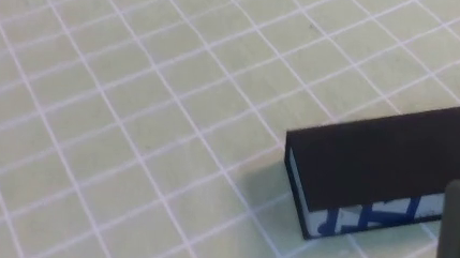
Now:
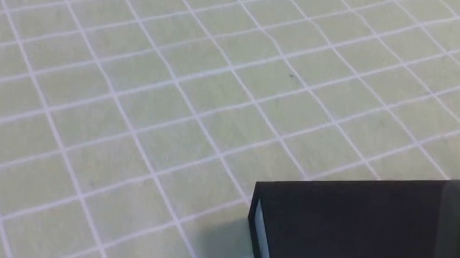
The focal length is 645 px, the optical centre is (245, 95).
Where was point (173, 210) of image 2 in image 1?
[219, 161]
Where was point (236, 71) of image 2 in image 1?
[260, 29]
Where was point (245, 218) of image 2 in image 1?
[281, 161]
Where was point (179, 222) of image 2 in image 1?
[225, 171]
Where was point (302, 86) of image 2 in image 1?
[322, 35]
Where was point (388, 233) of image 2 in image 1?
[403, 159]
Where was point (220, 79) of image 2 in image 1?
[246, 39]
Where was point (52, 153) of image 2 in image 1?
[111, 126]
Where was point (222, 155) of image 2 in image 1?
[256, 108]
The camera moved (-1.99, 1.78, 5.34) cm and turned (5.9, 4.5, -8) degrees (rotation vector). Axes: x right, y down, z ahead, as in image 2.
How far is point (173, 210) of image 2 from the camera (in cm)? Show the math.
Same point in image 1: (219, 161)
Lens distortion: small
With the camera's turn undone = (219, 161) rotated by (-5.9, -4.5, 8) degrees = (153, 222)
Disparity in x = 153 − 173 = -20 px
Pixels from centre = 153 − 245 = -92 px
Depth = (focal length × move right − pixels from centre × move ahead) ÷ disparity = (645 × (-1.99) − (-92) × 5.34) ÷ (-20) = (-1283.55 − (-491.28)) ÷ (-20) = -792.27 ÷ (-20) = 39.6 cm
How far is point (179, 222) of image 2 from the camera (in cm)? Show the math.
Same point in image 1: (225, 171)
Lens distortion: small
With the camera's turn undone = (225, 171) rotated by (-5.9, -4.5, 8) degrees = (158, 233)
Disparity in x = 158 − 179 = -21 px
Pixels from centre = 158 − 245 = -87 px
Depth = (focal length × move right − pixels from centre × move ahead) ÷ disparity = (645 × (-1.99) − (-87) × 5.34) ÷ (-21) = (-1283.55 − (-464.58)) ÷ (-21) = -818.97 ÷ (-21) = 39.0 cm
